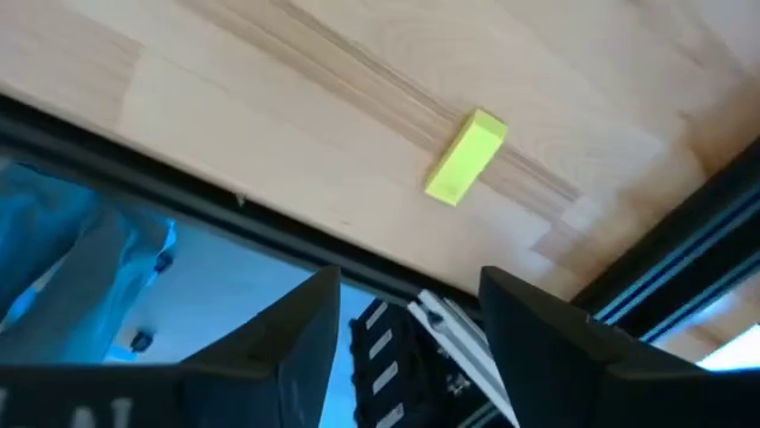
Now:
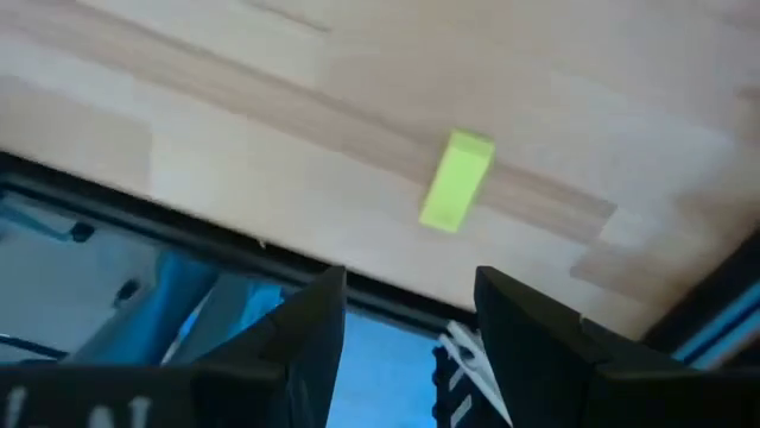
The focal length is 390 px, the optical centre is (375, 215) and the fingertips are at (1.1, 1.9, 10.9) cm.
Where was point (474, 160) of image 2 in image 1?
[490, 138]
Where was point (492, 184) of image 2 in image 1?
[494, 163]
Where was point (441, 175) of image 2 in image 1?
[456, 148]
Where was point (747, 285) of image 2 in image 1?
[654, 263]
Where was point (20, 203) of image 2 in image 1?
out of view
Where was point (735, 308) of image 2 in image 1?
[643, 279]
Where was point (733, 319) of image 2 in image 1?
[640, 286]
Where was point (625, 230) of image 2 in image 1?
[581, 214]
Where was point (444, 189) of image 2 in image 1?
[456, 163]
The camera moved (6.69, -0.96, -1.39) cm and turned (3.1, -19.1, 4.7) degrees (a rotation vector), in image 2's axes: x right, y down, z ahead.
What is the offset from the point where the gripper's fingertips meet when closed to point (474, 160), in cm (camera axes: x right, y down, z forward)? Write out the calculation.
Same point in image 1: (490, 138)
Lens distortion: small
Without the rotation = (490, 138) rotated by (-3.1, 19.1, -4.7) degrees = (643, 132)
Disparity in x = 643 − 474 = 169 px
Pixels from centre = 643 − 375 = 268 px
Depth = (focal length × move right − pixels from centre × move ahead) ÷ disparity = (390 × 6.69 − 268 × (-1.39)) ÷ 169 = (2609.1 − (-372.52)) ÷ 169 = 2981.62 ÷ 169 = 17.6 cm
Right of the camera = (x − centre x) × depth ÷ focal length = (474 − 375) × 17.6 ÷ 390 = 4.5 cm
Down from the camera = (y − centre y) × depth ÷ focal length = (160 − 215) × 17.6 ÷ 390 = -2.5 cm
From the fingertips = (right, down, depth) − fingertips = (4.5, -2.5, 17.6) − (1.1, 1.9, 10.9) = (3.4, -4.4, 6.7) cm
Between the fingers? no
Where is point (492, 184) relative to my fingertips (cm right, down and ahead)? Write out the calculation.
Same point in image 1: (494, 163)
Lens distortion: small
Without the rotation = (494, 163) rotated by (-3.1, 19.1, -4.7) degrees = (652, 160)
Disparity in x = 652 − 492 = 160 px
Pixels from centre = 652 − 375 = 277 px
Depth = (focal length × move right − pixels from centre × move ahead) ÷ disparity = (390 × 6.69 − 277 × (-1.39)) ÷ 160 = (2609.1 − (-385.03)) ÷ 160 = 2994.13 ÷ 160 = 18.7 cm
Right of the camera = (x − centre x) × depth ÷ focal length = (492 − 375) × 18.7 ÷ 390 = 5.6 cm
Down from the camera = (y − centre y) × depth ÷ focal length = (184 − 215) × 18.7 ÷ 390 = -1.5 cm
From the fingertips = (right, down, depth) − fingertips = (5.6, -1.5, 18.7) − (1.1, 1.9, 10.9) = (4.5, -3.4, 7.8) cm
Between the fingers? no
